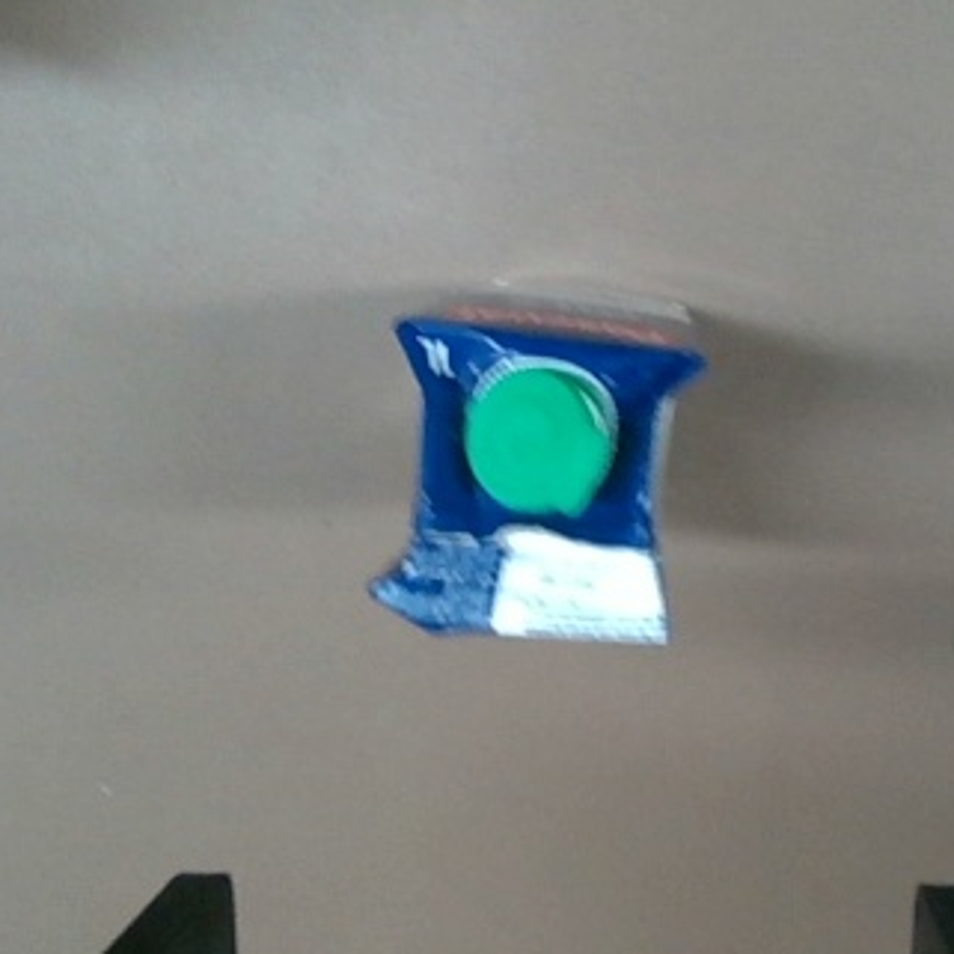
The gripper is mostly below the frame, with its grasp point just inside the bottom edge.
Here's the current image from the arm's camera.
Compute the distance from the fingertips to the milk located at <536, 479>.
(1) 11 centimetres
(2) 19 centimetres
1
